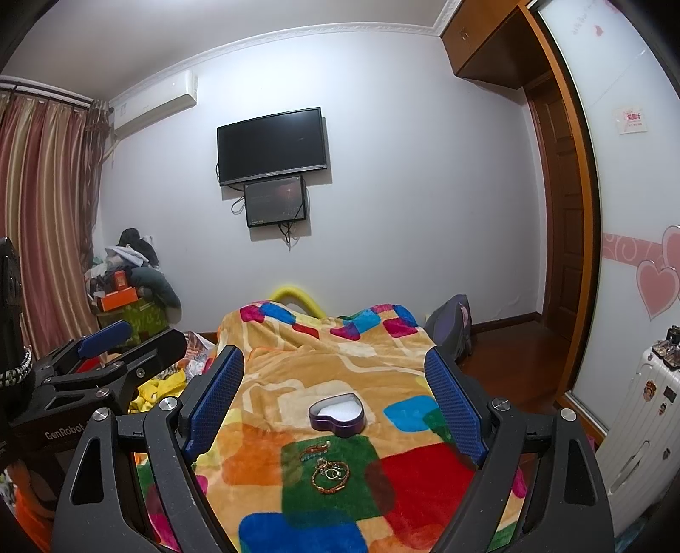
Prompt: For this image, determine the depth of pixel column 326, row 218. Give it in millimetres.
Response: approximately 1680 millimetres

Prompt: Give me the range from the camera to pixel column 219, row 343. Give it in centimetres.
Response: approximately 92.0 centimetres

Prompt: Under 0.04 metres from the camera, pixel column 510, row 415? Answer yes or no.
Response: no

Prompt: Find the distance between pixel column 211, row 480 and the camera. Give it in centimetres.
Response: approximately 26.9 centimetres

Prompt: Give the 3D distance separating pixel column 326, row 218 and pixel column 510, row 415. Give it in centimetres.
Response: approximately 167.6 centimetres

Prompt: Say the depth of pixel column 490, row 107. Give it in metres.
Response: approximately 1.443 metres

